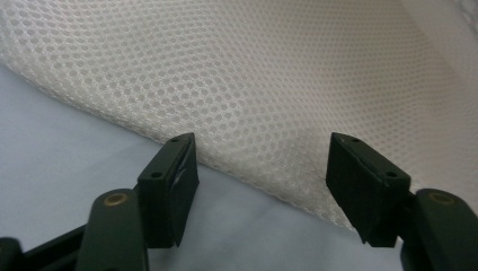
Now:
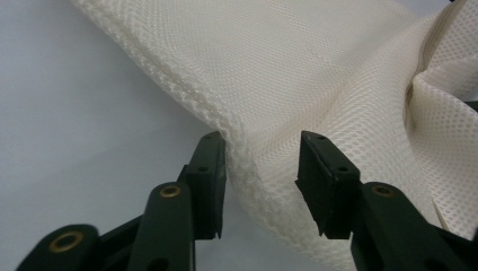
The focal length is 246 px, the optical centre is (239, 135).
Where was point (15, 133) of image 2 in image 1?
out of view
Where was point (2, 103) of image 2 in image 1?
out of view
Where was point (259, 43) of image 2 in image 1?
out of view
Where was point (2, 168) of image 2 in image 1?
out of view
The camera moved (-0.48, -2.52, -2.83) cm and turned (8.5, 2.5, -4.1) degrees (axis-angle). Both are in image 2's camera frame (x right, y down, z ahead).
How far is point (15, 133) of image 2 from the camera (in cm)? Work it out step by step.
Same point in image 1: out of view, so can't triangulate
Depth ≈ 13.4 cm
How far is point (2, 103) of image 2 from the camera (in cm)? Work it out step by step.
Same point in image 1: out of view, so can't triangulate
Depth ≈ 13.9 cm
